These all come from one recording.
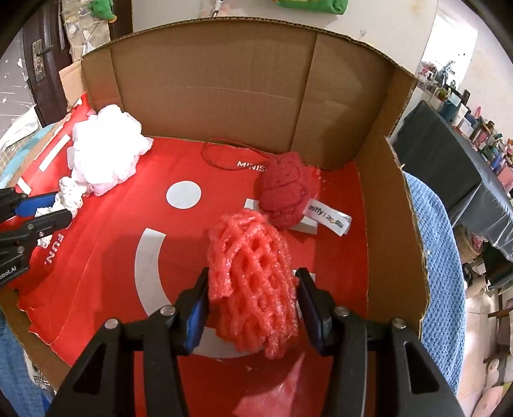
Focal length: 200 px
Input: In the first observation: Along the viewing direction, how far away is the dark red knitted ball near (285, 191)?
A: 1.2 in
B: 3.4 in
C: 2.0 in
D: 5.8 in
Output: D: 5.8 in
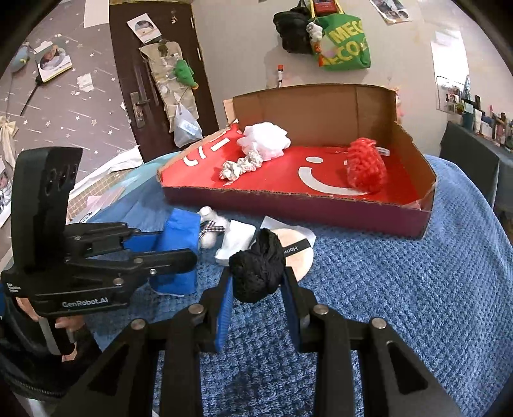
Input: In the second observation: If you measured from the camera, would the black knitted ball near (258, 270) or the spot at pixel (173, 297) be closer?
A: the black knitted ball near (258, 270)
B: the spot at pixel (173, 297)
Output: A: the black knitted ball near (258, 270)
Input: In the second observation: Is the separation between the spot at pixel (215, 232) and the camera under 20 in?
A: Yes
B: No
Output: A: Yes
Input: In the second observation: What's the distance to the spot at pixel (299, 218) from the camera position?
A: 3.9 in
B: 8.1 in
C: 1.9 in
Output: B: 8.1 in
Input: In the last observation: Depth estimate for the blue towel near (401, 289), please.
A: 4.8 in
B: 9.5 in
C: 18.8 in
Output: A: 4.8 in
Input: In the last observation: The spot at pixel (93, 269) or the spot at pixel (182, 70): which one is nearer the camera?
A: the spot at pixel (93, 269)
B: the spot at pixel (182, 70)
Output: A: the spot at pixel (93, 269)
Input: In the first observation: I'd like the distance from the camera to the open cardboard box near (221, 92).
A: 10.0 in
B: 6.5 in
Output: B: 6.5 in
